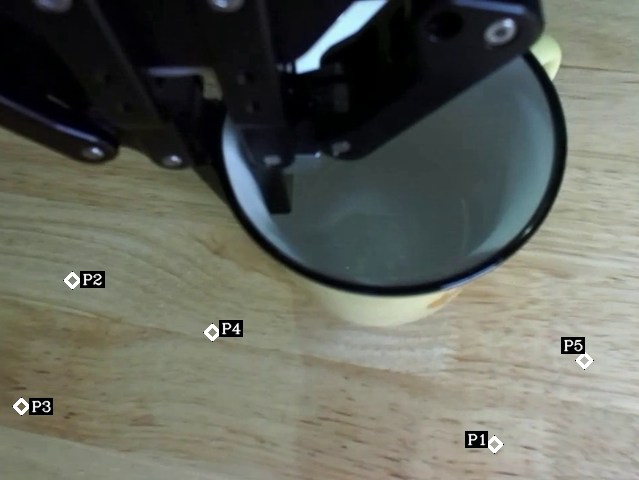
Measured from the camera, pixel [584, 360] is 19.5 cm away.
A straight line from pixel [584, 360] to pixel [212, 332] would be 15.7 cm long.
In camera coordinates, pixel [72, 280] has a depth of 23.0 cm.
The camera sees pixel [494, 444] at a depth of 19.2 cm.
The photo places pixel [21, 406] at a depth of 21.9 cm.
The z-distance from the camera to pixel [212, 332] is 21.7 cm.
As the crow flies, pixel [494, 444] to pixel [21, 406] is 20.1 cm.
